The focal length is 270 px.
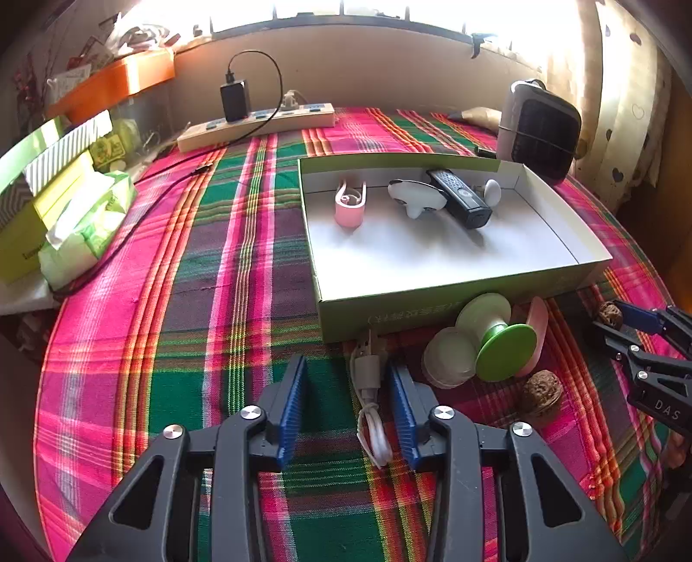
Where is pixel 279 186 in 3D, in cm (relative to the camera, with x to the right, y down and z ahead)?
(-6.1, -9.8, 22.5)

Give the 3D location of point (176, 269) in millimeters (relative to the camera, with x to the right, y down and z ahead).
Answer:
(-123, -17, 165)

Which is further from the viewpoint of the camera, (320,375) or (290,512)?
(320,375)

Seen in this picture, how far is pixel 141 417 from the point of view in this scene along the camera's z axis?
0.336ft

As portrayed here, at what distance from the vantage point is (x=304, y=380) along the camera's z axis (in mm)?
115

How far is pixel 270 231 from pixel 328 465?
15.8 centimetres

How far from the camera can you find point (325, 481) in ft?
0.307

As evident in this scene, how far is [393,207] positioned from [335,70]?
0.449 m

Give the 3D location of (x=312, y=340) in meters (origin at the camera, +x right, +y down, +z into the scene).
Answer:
(-0.017, 0.024, 0.135)

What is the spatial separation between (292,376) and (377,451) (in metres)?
0.047

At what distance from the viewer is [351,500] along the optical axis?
88mm

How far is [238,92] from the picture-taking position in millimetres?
288

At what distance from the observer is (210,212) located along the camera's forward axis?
0.206 meters

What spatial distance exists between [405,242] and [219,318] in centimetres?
13.0

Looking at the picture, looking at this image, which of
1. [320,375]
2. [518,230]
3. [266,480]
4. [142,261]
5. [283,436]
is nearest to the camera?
[283,436]

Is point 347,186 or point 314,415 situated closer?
point 314,415

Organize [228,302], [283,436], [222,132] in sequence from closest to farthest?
[283,436] → [228,302] → [222,132]

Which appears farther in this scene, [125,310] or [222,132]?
[222,132]

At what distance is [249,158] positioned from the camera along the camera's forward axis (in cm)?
27.7

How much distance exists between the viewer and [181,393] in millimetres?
114

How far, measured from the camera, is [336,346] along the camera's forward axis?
13.3 centimetres

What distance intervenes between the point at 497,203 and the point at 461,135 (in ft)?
0.802

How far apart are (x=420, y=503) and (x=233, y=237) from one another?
0.671 ft
